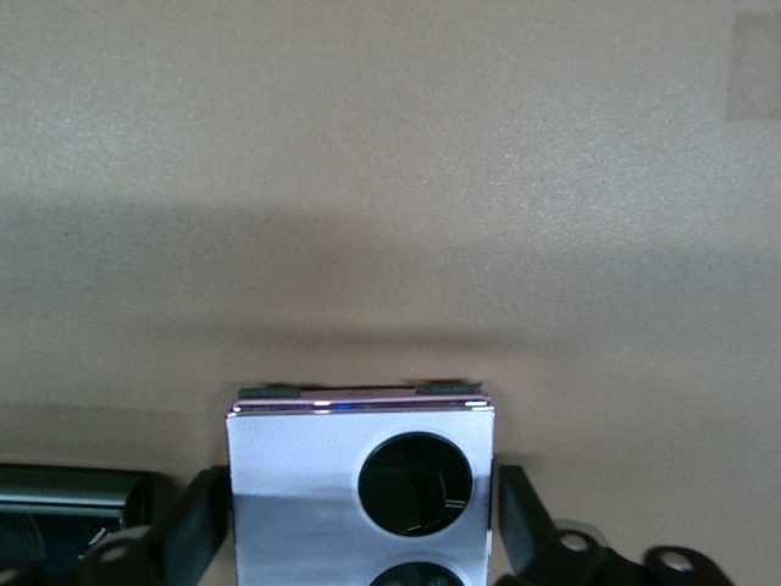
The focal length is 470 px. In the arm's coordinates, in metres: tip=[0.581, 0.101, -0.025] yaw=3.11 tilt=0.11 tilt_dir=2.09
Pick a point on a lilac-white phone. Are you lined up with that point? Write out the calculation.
Lilac-white phone: pixel (293, 487)
Going straight down, the gripper lands at: (364, 477)
Gap right in the image ≈ -0.019 m
Gap up in the image ≈ 0.014 m (measured parallel to the ground, though from here the point appears below the landing spot)
Image right, in the arm's axes = (cos(yaw), sin(yaw)) = (cos(3.11), sin(3.11)) = (-1.000, 0.032)
Image up, in the arm's axes = (-sin(yaw), cos(yaw)) = (-0.032, -1.000)
Move = gap right × image right + gap up × image up = -0.019 × (-1.000, 0.032) + 0.014 × (-0.032, -1.000) = (0.019, -0.015) m
Goal = tip + move = (0.581, 0.101) + (0.019, -0.015) = (0.600, 0.086) m
Distance to move = √(0.019² + (-0.015)²) = 0.024 m
Lined up (within 0.02 m)? 0.024 ≥ 0.02, so no
